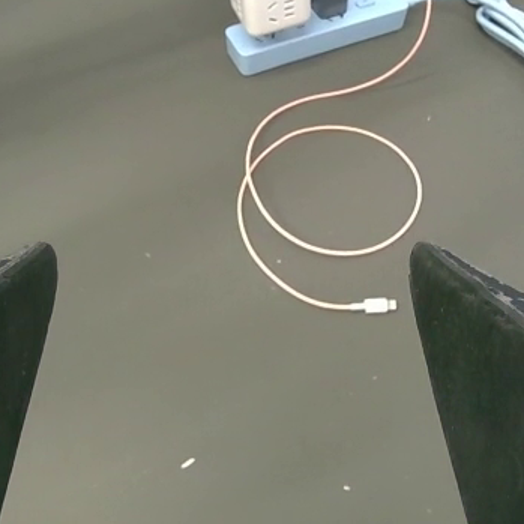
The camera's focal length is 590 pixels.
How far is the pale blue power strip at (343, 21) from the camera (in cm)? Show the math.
Actual size ≈ 17.7 cm
Edge pixels: (230, 53), (408, 3)
Size in the image = √((408 − 230)² + (53 − 3)²) = 185 px
Depth = focal length × actual size ÷ size in the image = 590 × 17.7 ÷ 185 = 56.4 cm
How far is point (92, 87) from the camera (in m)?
0.525
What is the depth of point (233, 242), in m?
0.424
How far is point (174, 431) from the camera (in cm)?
34.4
